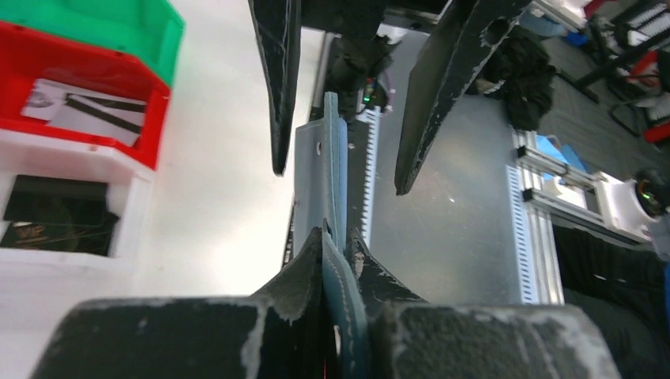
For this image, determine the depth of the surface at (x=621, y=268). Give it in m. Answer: The camera is 0.878 m from the surface at (x=621, y=268).
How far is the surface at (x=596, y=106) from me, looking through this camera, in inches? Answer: 121.7 in, roughly.
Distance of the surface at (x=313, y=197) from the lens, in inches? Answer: The depth is 6.0 in.
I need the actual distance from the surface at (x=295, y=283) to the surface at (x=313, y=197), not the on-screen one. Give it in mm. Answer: 67 mm or so.
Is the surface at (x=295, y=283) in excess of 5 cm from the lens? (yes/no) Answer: yes
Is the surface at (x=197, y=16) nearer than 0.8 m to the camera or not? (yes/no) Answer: yes
